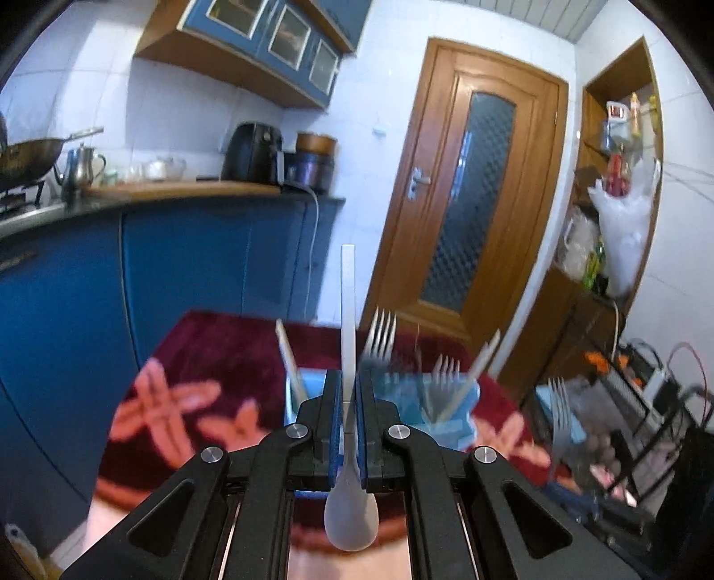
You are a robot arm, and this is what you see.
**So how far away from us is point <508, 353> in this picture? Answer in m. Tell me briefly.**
The camera is 1.38 metres from point <508, 353>.

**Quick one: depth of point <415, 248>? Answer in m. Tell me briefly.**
It's 1.47 metres away.

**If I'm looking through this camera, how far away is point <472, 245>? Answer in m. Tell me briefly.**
The camera is 1.37 metres from point <472, 245>.

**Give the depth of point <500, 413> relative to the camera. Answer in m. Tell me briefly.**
0.38 metres or so.

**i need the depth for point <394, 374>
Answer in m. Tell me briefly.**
Somewhere near 0.24 metres.

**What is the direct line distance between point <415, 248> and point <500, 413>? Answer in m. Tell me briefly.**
Roughly 1.20 metres.

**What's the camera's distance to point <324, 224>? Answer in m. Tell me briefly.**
The camera is 1.43 metres from point <324, 224>.

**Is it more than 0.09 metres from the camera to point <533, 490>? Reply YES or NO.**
NO

